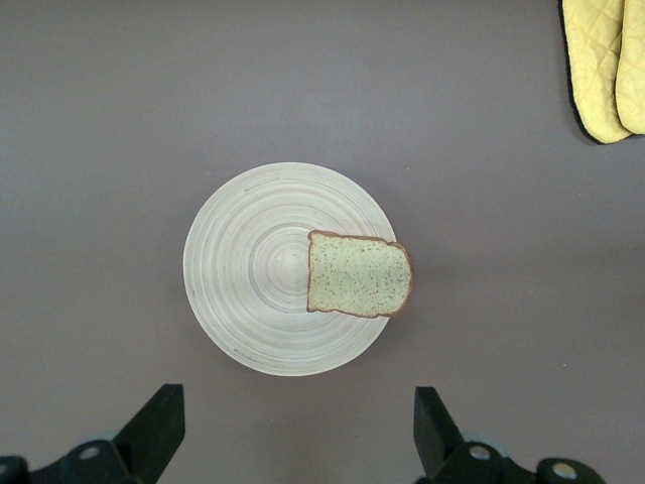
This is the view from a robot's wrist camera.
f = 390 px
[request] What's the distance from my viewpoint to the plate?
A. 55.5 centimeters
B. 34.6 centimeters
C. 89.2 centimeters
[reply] A
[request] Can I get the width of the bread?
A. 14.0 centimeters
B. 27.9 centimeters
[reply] A
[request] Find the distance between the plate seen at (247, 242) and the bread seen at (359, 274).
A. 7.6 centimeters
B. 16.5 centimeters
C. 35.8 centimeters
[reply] B
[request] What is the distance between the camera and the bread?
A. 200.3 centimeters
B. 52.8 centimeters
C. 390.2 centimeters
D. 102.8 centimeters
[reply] B
